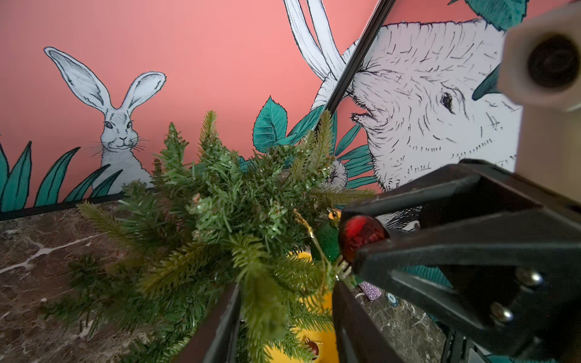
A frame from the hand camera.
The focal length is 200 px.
How far must I translate sideways so my jaws align with the red ball @ (364, 231)? [cm]
Answer:
Should be 4.2 cm right.
From the fingertips, how far forward (along the gripper axis) is the red ball @ (364, 231)? [cm]
Answer:
The red ball @ (364, 231) is 2.3 cm ahead.
How should the TCP move vertically in its camera image, up or down, to point straight at the red ball @ (364, 231)?
Answer:
Looks like up.
